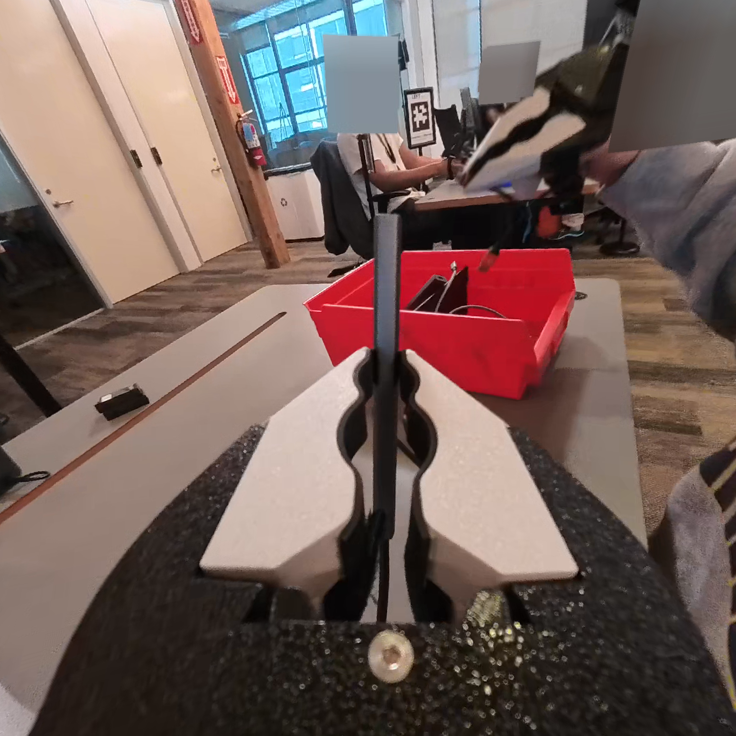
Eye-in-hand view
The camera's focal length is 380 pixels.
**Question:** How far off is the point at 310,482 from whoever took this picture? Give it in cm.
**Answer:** 8 centimeters.

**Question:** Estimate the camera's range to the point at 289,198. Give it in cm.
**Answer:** 461 centimeters.

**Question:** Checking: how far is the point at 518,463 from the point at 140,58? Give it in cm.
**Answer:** 543 centimeters.

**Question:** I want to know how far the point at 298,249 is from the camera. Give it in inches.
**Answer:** 177 inches.

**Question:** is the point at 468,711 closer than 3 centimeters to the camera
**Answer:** No.

